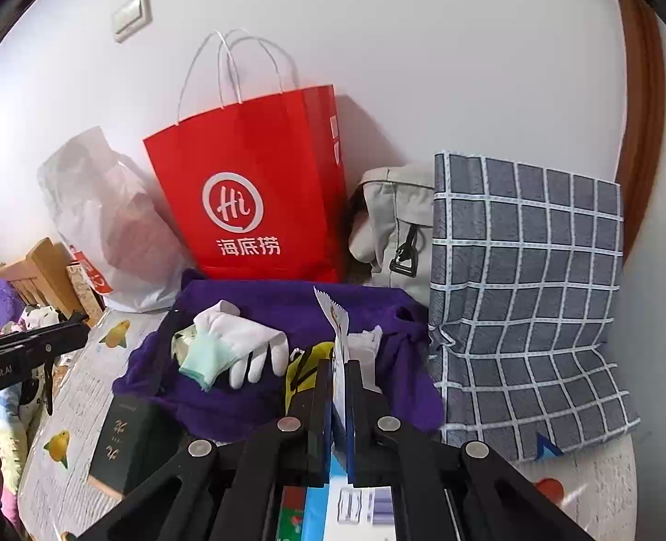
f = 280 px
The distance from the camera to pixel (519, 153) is 32.5 cm.
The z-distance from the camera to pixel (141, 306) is 39.7 cm.
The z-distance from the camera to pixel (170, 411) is 24.2 cm.
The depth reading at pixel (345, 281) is 40.8 cm.
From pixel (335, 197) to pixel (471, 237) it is 18.0 cm.
